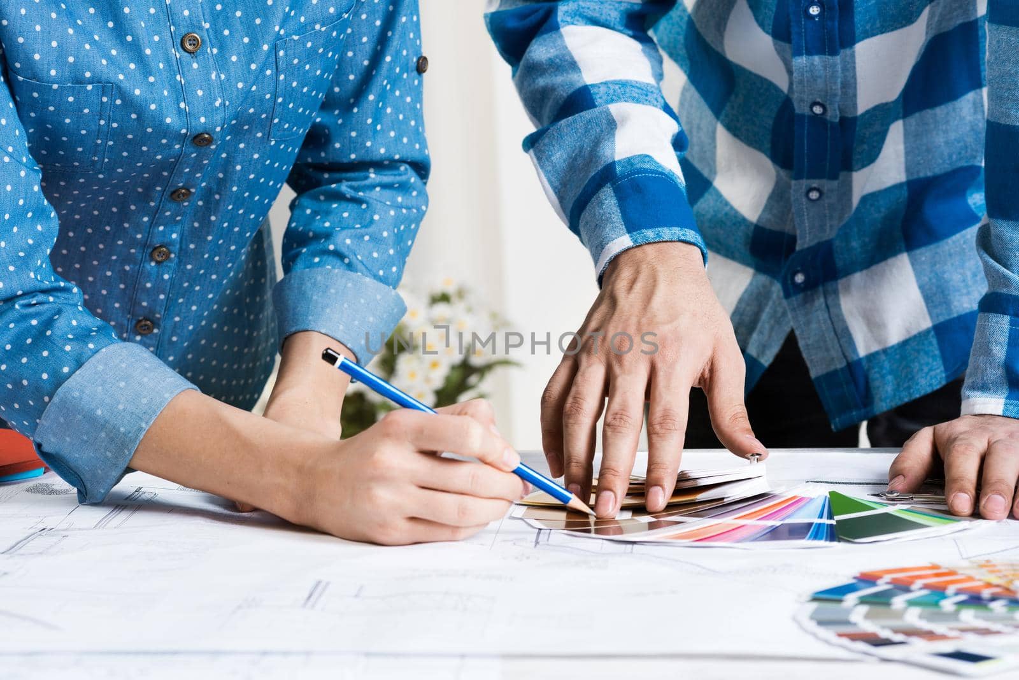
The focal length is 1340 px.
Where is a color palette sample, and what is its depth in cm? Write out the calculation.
Pixel: (745, 516)
Endpoints: (517, 508), (977, 520)
Size in the image = sqrt((977 - 517)**2 + (520 - 508)**2) = 460 px
Physical size ~ 25.0 cm
Depth = focal length * physical size / size in the image = 1340 * 25.0 / 460 = 72.8 cm
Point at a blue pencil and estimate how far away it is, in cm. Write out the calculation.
Pixel: (420, 406)
Endpoints: (324, 351), (593, 514)
Size in the image = sqrt((593 - 324)**2 + (514 - 351)**2) = 315 px
Physical size ~ 16.8 cm
Depth = focal length * physical size / size in the image = 1340 * 16.8 / 315 = 71.5 cm
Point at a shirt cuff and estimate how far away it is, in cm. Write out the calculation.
Pixel: (104, 417)
Endpoints: (61, 477), (151, 352)
Size in the image = sqrt((151 - 61)**2 + (477 - 352)**2) = 154 px
Physical size ~ 8.4 cm
Depth = focal length * physical size / size in the image = 1340 * 8.4 / 154 = 73.1 cm
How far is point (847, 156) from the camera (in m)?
1.001
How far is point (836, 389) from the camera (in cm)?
102.2
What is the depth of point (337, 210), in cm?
92.5
